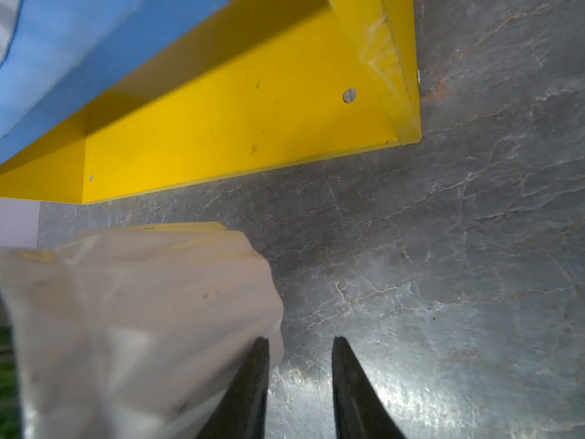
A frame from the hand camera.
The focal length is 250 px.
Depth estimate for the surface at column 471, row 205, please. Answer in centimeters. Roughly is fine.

14

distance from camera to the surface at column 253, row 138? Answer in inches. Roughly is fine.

8

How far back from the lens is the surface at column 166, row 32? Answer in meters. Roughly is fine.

0.07

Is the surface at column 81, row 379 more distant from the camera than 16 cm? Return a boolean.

false

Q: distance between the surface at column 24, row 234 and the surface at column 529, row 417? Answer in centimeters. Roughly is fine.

84

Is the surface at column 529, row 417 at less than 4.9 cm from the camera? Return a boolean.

false

